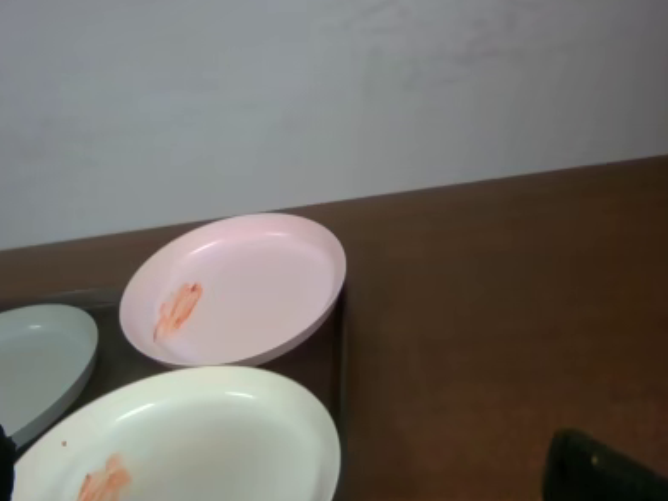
the surface at x=79, y=385 depth value: 38.9 centimeters
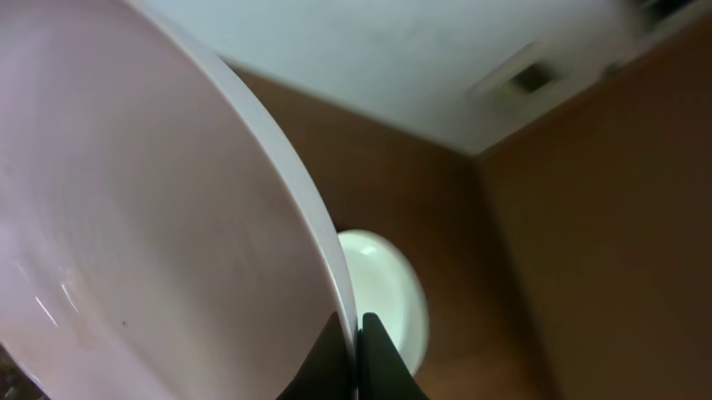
the surface at x=514, y=215 depth value: 74.0 centimeters
